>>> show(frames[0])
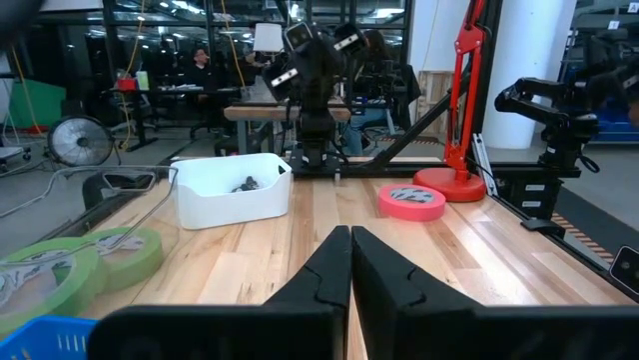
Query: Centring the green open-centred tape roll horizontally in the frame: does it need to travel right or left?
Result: right
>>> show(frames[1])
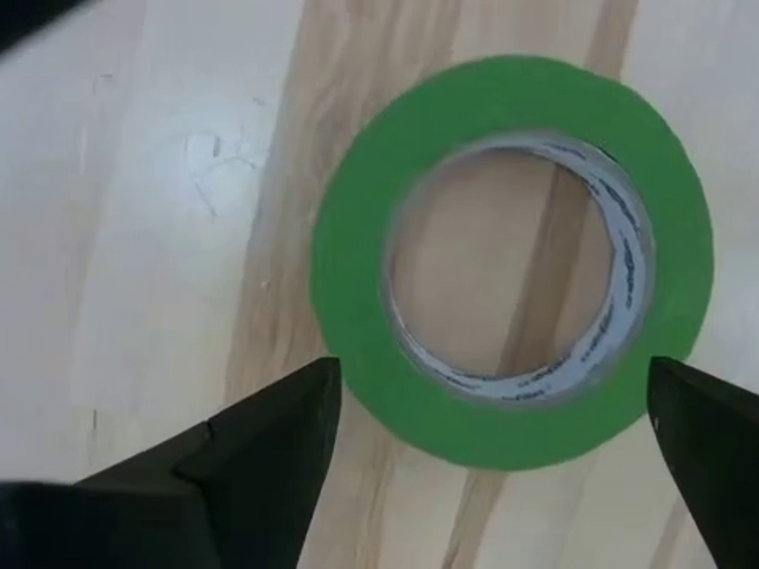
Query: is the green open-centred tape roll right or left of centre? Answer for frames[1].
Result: right
